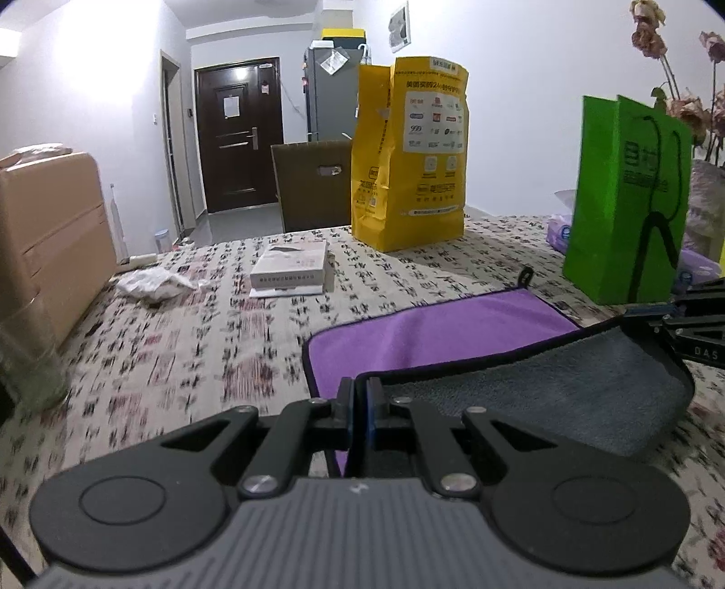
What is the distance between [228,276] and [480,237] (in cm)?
44.2

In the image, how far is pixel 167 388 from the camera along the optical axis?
258mm

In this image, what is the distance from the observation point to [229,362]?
11.51 inches

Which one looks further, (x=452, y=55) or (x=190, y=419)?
(x=452, y=55)

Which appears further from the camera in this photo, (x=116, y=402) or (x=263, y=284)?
(x=263, y=284)

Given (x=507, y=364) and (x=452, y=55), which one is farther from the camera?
(x=452, y=55)

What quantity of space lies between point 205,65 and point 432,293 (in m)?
4.781

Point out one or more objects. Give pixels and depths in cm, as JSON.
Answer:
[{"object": "towel", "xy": [435, 335], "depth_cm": 31.2}, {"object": "patterned tabletop", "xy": [181, 345], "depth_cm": 31.7}]

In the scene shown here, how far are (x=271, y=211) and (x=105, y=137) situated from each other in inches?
92.55

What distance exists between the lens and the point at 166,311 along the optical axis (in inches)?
14.88

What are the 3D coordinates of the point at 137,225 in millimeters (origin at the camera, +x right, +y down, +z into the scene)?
(-1785, -613, 2214)

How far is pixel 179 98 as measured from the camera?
9.953 ft

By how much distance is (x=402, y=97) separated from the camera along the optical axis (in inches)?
16.60

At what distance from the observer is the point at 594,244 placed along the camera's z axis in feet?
1.188

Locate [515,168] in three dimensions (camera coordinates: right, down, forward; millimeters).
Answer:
(609, -531, 1166)

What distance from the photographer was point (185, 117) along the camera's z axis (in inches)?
129.85

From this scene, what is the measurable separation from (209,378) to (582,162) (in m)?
0.507

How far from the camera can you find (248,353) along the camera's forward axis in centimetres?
30.6
